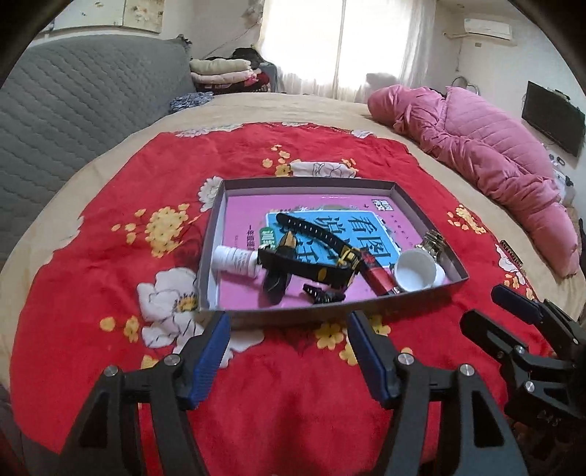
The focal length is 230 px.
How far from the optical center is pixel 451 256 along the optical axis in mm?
244

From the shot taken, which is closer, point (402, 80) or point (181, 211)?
point (181, 211)

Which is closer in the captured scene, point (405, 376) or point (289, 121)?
point (405, 376)

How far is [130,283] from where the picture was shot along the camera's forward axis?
8.08 inches

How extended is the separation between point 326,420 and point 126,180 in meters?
0.52

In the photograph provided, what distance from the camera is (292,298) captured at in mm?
219

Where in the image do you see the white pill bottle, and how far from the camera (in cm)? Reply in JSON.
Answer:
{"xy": [236, 258], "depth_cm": 21.7}

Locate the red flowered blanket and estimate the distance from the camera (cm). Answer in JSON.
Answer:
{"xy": [110, 256], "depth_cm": 23.0}

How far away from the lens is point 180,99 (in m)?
1.01

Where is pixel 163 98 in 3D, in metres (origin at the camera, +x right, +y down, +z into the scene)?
(-0.721, -0.896, 0.893)

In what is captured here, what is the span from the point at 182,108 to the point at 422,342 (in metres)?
1.46

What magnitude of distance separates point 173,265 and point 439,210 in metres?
0.48

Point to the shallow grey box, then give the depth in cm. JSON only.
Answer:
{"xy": [332, 317], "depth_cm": 19.9}

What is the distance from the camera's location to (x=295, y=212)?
0.32 metres

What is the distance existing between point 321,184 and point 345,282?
20.1cm

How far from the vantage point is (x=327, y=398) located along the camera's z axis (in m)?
0.15

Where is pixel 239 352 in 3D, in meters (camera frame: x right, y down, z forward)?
(-0.044, 0.083, 0.178)

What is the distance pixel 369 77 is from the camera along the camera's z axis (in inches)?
78.62

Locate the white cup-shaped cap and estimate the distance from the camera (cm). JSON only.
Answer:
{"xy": [416, 271], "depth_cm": 22.4}

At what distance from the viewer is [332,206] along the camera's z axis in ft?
1.09
